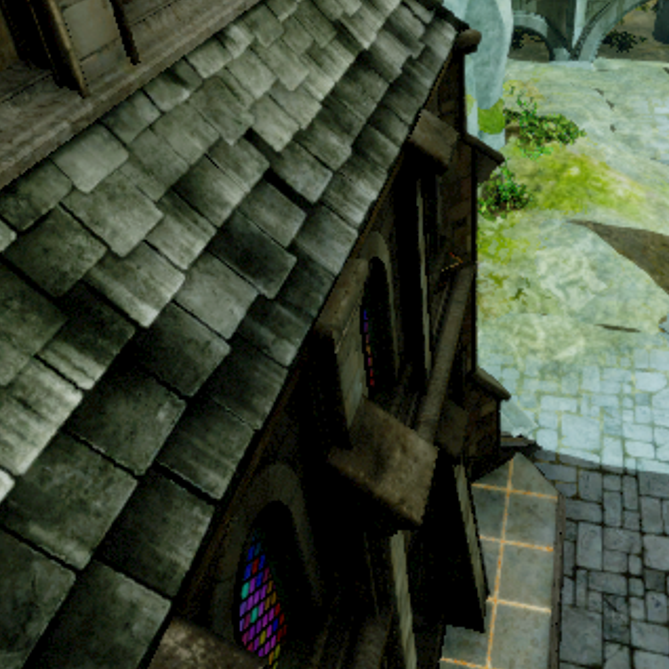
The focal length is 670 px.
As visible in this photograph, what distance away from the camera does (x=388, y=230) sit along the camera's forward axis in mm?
6519

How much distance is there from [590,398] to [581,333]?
2213 millimetres

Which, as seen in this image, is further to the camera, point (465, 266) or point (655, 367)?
point (655, 367)

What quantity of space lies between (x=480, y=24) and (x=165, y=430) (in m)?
20.9

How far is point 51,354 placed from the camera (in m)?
3.09

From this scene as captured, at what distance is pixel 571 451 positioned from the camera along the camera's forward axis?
14449 mm

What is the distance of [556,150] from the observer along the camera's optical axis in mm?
22018

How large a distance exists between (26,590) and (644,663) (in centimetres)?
1151

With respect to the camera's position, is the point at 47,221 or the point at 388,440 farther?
the point at 388,440

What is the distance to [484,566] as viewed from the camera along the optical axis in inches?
460

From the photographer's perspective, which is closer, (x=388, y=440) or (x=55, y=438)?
(x=55, y=438)

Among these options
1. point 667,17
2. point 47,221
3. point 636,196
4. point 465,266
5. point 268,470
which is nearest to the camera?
point 47,221

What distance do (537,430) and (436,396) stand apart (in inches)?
297

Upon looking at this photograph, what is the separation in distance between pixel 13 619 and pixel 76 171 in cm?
201

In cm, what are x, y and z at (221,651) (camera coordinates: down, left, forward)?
(128, 44, 302)

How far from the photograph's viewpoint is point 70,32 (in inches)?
139

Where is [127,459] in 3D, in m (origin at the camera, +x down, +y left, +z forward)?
(0.52, 0.88, 3.12)

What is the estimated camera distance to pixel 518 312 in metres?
17.8

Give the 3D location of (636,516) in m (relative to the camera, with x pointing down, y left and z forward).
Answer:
(3.49, -5.93, 13.16)

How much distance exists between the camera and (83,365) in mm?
3166

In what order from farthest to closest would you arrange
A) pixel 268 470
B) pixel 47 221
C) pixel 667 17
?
1. pixel 667 17
2. pixel 268 470
3. pixel 47 221

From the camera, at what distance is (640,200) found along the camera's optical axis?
20437 millimetres

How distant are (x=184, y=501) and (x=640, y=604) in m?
11.4
